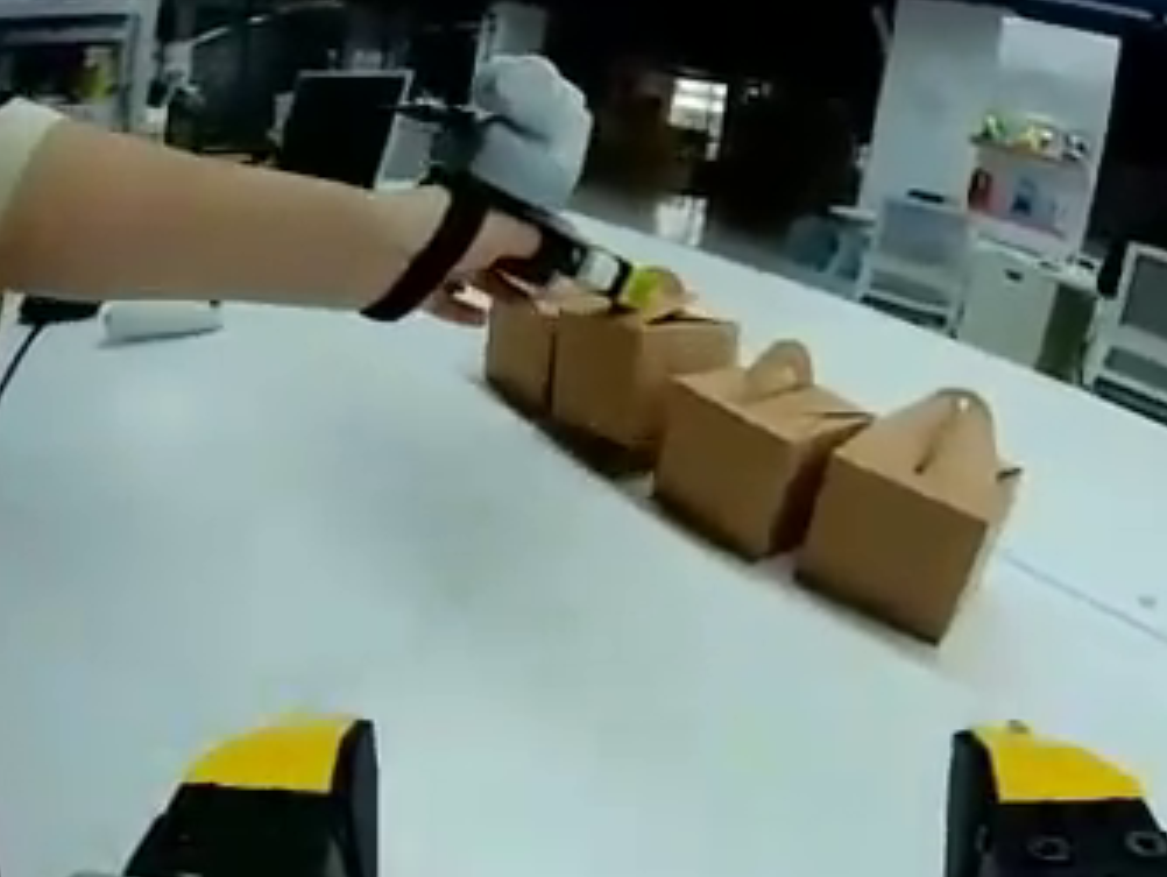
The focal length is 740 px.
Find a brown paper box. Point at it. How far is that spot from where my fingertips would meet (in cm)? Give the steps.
Where the fingertips would meet: pixel (718, 691), depth: about 12.8 cm
Brown paper box: pixel (616, 368), depth: about 51.3 cm
Forward = object depth - fingertip depth = 51.3 - 12.8 = 38.5 cm
Right of the fingertips: about -3.9 cm
Down from the fingertips: about -7.0 cm
Straight-line distance = sqrt(forward^2 + right^2 + down^2) = sqrt(38.5^2 + (-3.9)^2 + (-7.0)^2) = 39.3 cm
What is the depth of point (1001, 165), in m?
3.602
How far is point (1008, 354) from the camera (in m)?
2.992
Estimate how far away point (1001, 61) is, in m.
3.607
